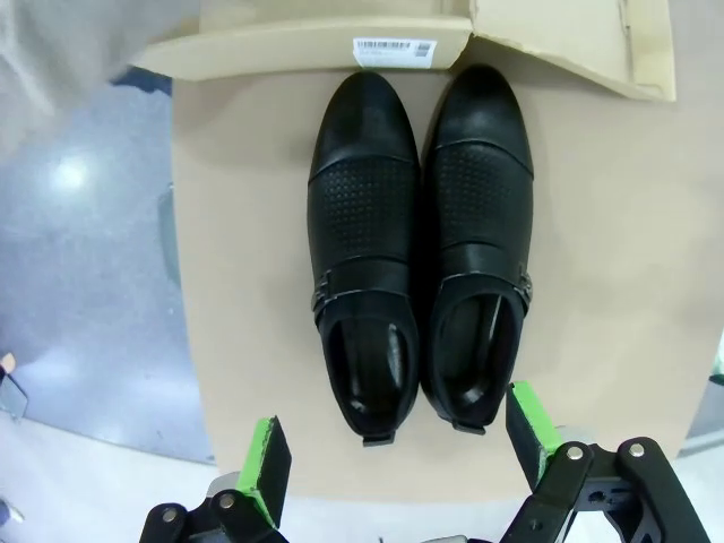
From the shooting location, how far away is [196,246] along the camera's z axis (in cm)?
34.4

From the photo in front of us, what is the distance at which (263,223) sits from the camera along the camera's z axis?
1.099 feet

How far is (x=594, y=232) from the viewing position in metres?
0.328

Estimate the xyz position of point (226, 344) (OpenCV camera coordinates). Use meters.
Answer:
(-0.138, 0.048, 0.374)

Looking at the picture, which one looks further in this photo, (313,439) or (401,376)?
(313,439)

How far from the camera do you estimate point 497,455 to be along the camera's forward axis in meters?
0.408

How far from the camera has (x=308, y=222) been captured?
31.6 centimetres

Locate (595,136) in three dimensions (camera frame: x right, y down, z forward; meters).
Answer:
(0.195, -0.137, 0.300)

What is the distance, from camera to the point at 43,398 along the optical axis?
1.448 meters

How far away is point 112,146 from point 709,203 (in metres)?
1.499

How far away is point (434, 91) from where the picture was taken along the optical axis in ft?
0.972

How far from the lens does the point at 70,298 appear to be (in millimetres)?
1283

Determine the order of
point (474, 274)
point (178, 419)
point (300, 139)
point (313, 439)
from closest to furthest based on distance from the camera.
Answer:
point (474, 274) < point (300, 139) < point (313, 439) < point (178, 419)

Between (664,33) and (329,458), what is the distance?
534 mm

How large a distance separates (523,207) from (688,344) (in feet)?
0.914

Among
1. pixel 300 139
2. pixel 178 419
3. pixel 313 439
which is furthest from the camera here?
pixel 178 419

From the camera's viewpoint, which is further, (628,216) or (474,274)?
(628,216)

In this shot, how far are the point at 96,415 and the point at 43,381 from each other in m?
0.330

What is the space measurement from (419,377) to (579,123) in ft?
0.823

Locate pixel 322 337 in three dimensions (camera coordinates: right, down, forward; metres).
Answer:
(-0.032, 0.030, 0.276)

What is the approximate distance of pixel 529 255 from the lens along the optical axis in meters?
0.338

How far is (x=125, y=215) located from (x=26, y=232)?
21.57 inches
